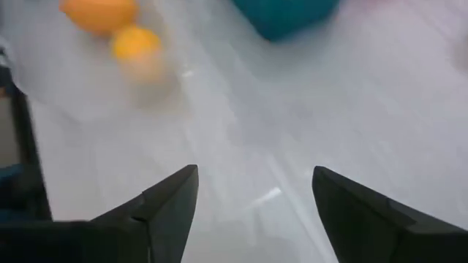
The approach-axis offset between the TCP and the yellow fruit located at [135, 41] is 13.4 cm.
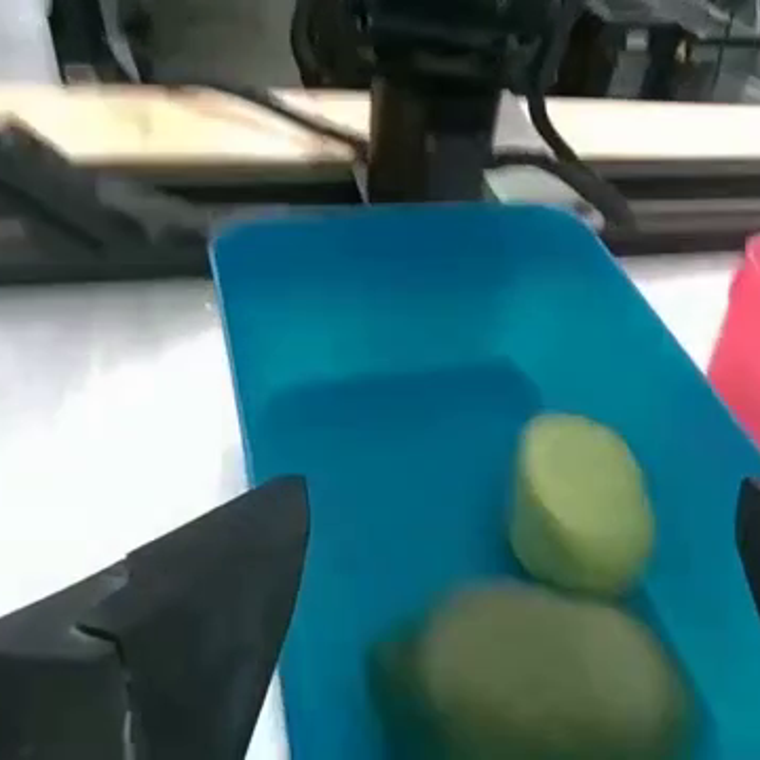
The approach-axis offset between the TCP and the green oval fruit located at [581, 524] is 5.4 cm.
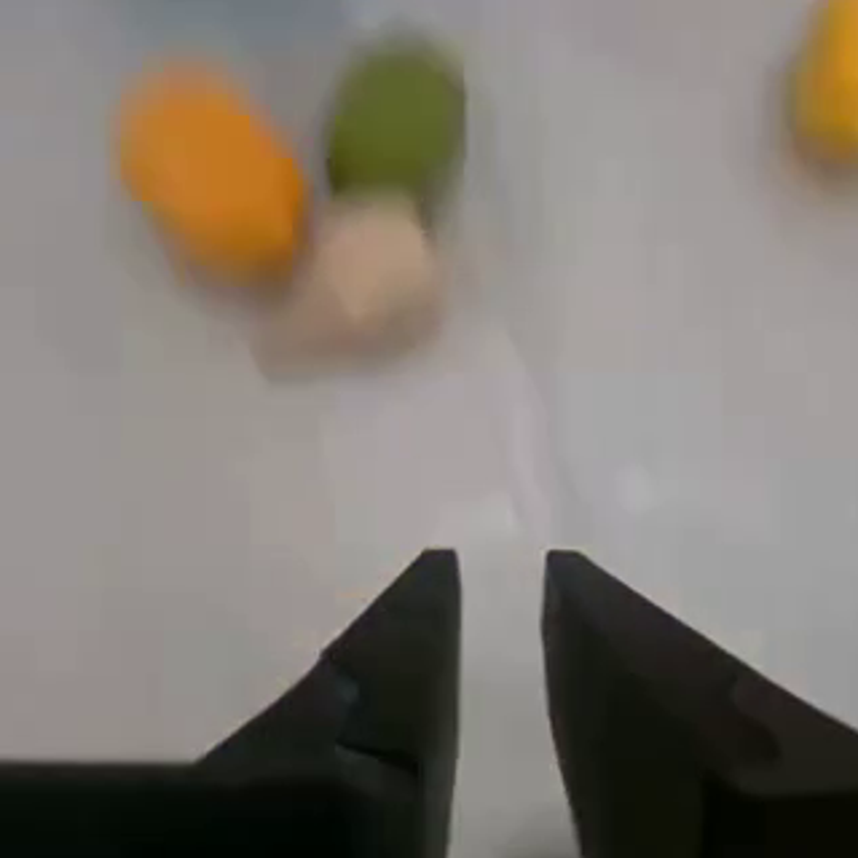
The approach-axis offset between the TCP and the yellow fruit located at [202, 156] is 17.0 cm.
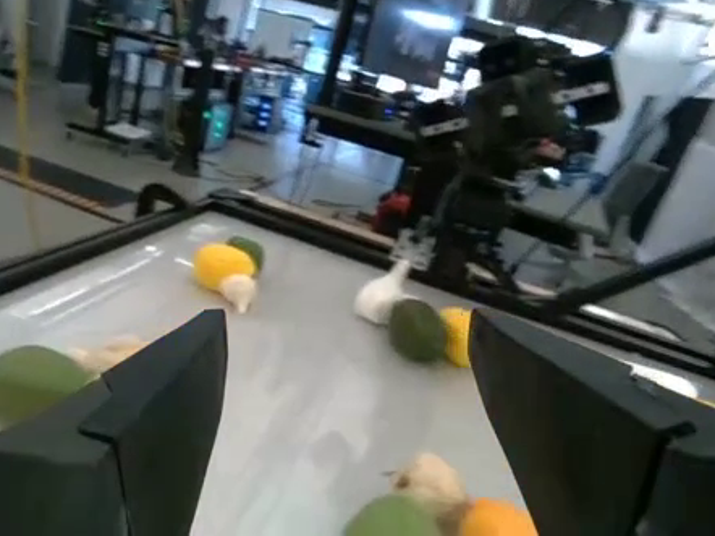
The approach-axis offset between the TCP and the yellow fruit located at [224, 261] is 40.5 cm.
